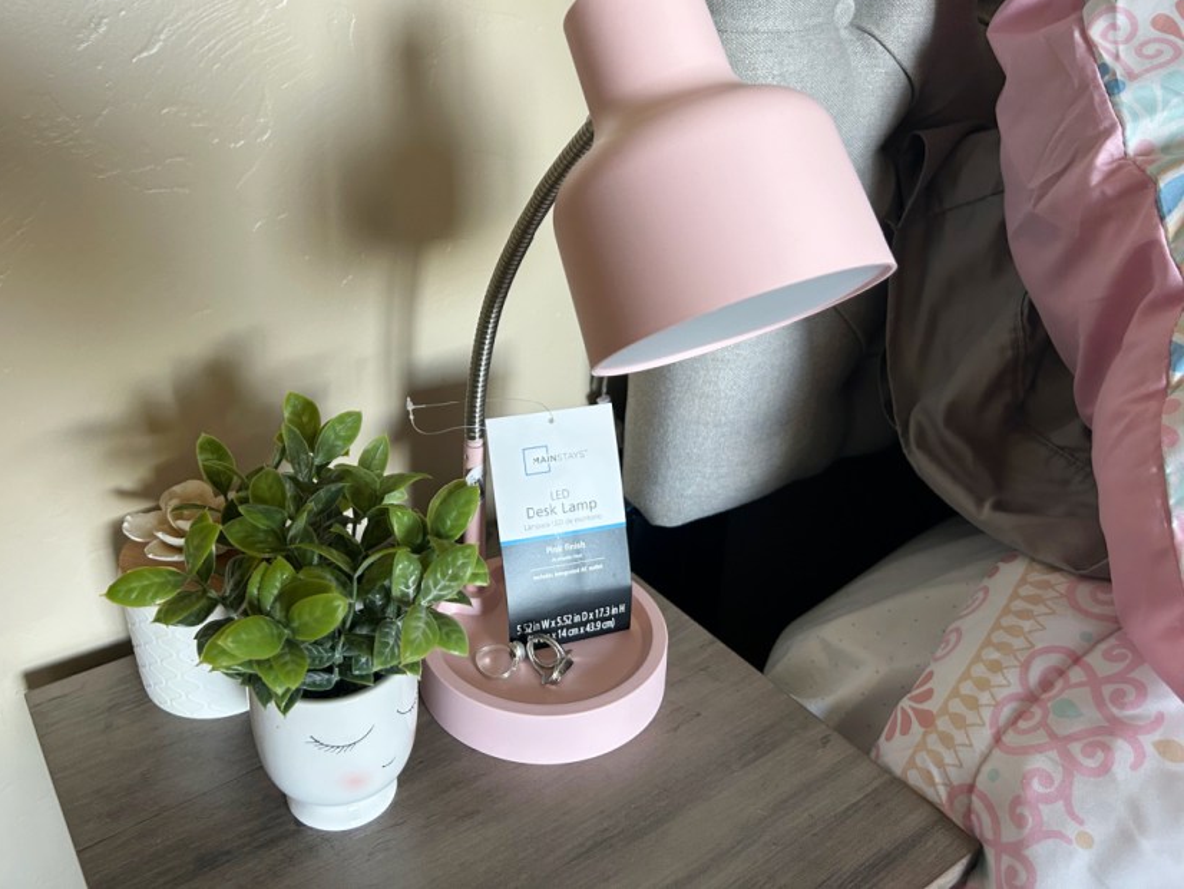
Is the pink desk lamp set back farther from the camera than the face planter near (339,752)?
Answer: Nope
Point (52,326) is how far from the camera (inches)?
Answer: Approximately 29.1 inches
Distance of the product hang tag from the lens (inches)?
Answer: Approximately 31.8 inches
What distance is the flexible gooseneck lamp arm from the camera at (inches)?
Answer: Approximately 28.9 inches
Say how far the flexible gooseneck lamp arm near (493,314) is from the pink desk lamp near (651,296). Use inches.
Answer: Approximately 7.0 inches
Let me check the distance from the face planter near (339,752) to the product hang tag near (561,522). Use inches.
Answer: Approximately 7.9 inches
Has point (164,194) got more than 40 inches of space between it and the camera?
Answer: Nope
